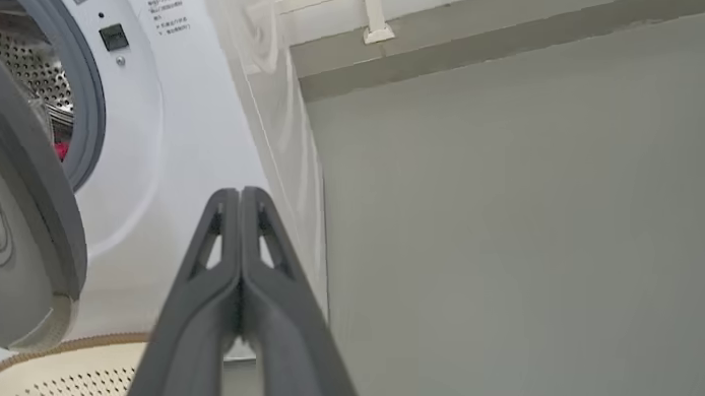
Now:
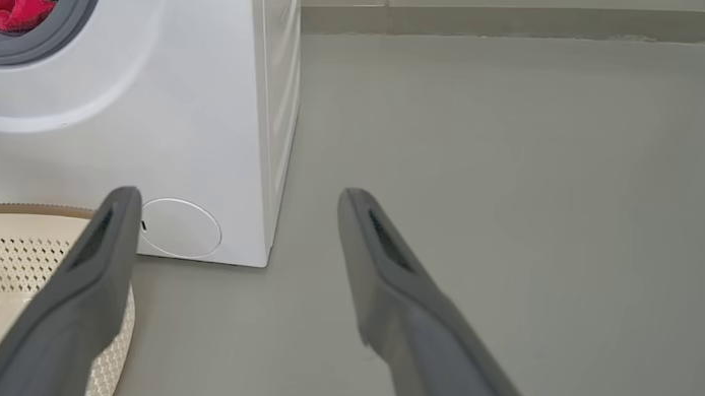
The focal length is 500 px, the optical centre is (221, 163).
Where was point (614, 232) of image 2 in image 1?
[679, 230]
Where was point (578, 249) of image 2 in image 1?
[646, 258]
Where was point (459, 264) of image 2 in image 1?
[525, 303]
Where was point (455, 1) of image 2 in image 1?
[449, 35]
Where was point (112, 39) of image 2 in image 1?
[124, 168]
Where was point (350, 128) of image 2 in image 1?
[379, 184]
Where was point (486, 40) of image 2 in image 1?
[491, 63]
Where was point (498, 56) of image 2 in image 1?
[507, 76]
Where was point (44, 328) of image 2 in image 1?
on the gripper
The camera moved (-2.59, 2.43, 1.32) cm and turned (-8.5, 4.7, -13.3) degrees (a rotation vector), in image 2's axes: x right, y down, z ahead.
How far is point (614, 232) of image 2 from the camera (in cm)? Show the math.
Match in image 1: (679, 230)
Lens distortion: too large to triangulate
Depth ≈ 67.8 cm
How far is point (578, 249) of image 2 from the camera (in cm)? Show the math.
Match in image 1: (646, 258)
Lens distortion: too large to triangulate
Depth ≈ 65.9 cm
